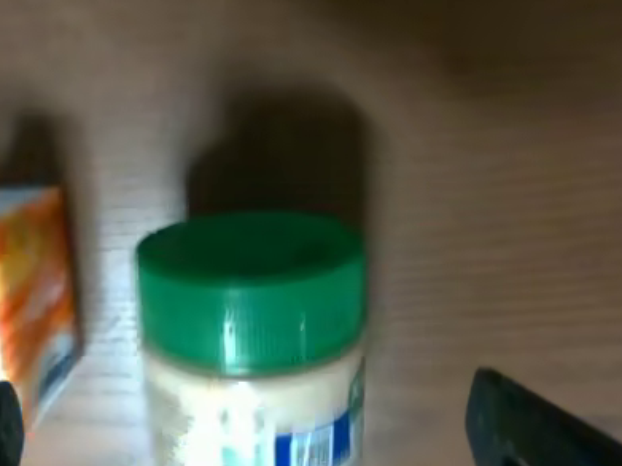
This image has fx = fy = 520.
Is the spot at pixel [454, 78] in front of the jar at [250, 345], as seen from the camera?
Nope.
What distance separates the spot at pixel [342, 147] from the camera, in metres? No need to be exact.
0.17 metres.
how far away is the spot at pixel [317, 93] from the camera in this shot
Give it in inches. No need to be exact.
7 inches.
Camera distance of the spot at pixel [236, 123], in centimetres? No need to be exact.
17 centimetres.
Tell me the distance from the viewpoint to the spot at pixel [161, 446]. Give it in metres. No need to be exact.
0.14 metres.
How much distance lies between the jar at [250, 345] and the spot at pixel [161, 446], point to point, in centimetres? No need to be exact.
4 centimetres.
